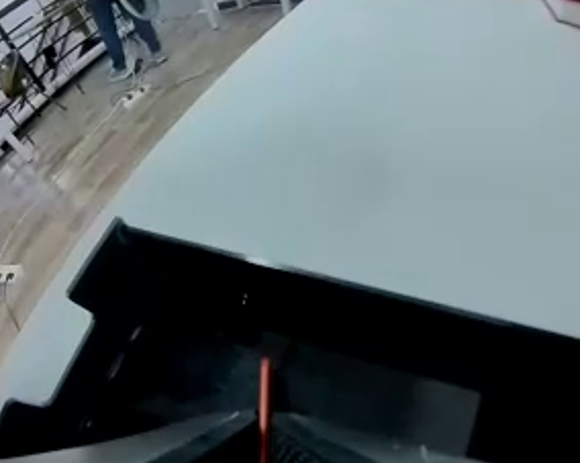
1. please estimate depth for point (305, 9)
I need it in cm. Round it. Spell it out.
forty centimetres
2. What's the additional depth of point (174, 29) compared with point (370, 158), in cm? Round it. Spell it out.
two hundred fifty-eight centimetres
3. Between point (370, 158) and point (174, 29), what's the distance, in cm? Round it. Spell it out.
three hundred fifty-one centimetres
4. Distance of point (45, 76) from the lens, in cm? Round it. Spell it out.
two hundred forty-five centimetres
